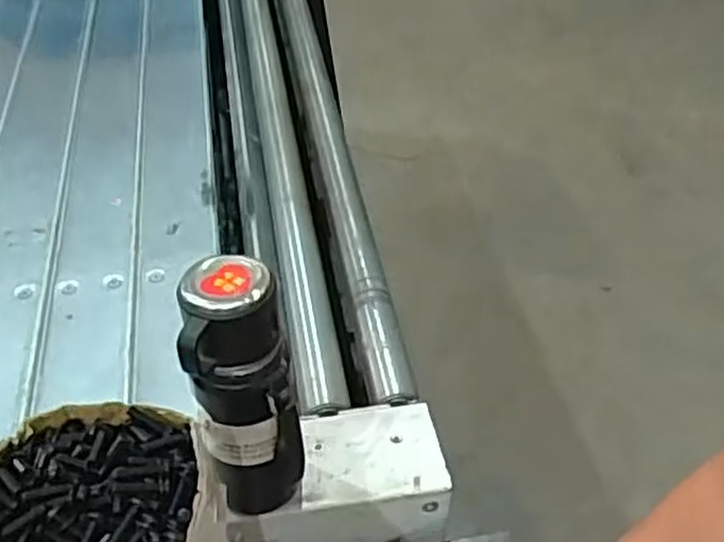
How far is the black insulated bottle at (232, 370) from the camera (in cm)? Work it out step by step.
Endpoints: (214, 256), (262, 514)
Actual size ≈ 20.3 cm
Apparent size = √((262 - 214)² + (514 - 256)²) = 262 px
Focal length ≈ 770 px
Depth = focal length × actual size / apparent size = 770 × 20.3 / 262 = 59.7 cm
